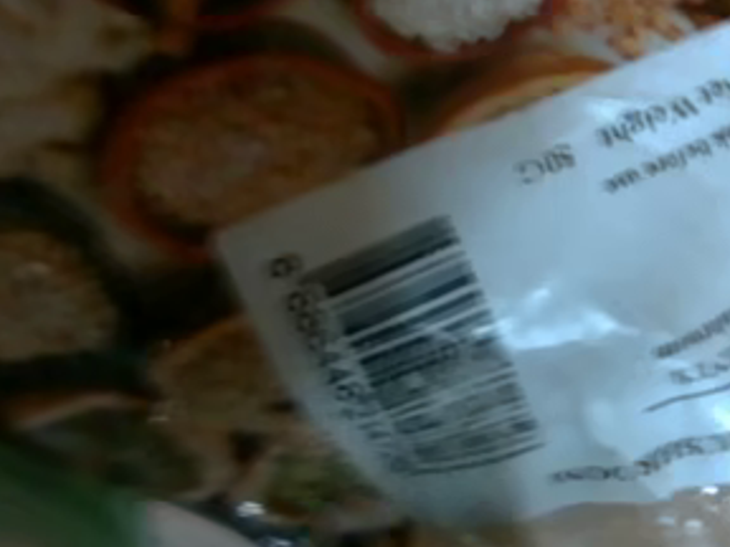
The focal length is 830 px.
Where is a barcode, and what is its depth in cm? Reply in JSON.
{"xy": [406, 305], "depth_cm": 8.6}
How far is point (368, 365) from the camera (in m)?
0.09
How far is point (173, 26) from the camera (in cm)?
7.4
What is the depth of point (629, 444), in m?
0.10
